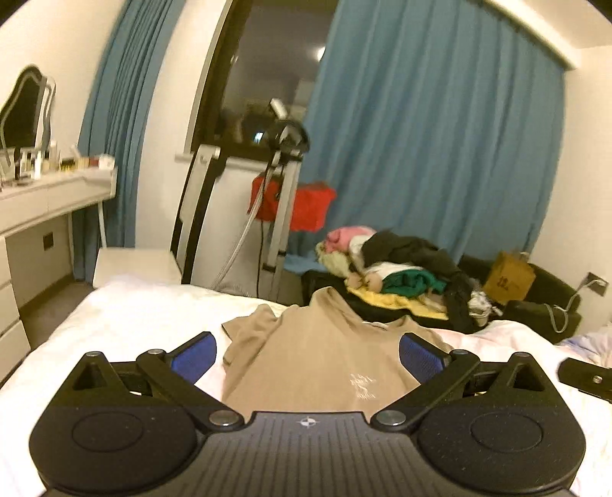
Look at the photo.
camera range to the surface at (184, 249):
1131 mm
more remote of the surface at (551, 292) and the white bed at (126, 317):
The surface at (551, 292)
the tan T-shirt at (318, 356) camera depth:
460 mm
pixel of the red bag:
(302, 207)
